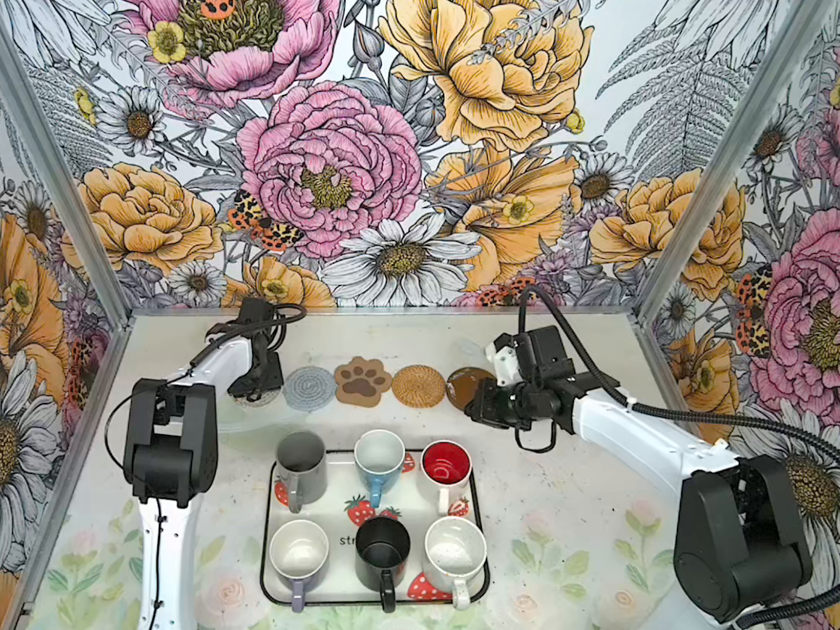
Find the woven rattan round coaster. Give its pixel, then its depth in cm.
(420, 387), 111.2 cm
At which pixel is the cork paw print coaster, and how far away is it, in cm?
(357, 383), 111.9 cm
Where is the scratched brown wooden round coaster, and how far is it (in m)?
(462, 383), 1.120 m
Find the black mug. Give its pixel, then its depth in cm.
(382, 544), 87.9 cm
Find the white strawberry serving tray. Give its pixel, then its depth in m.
(317, 554), 0.872 m
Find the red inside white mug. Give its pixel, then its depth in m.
(448, 465), 0.958 m
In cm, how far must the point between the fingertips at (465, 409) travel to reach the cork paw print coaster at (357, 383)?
26.6
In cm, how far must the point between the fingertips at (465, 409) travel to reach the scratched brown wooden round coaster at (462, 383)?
19.5
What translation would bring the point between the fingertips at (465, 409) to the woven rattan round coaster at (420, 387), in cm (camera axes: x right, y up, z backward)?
-5.7, 3.0, -18.1
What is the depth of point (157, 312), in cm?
130.3
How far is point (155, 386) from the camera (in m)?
0.635
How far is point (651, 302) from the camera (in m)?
1.253
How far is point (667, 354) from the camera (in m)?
1.219
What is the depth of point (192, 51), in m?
0.875
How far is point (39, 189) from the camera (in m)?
0.988
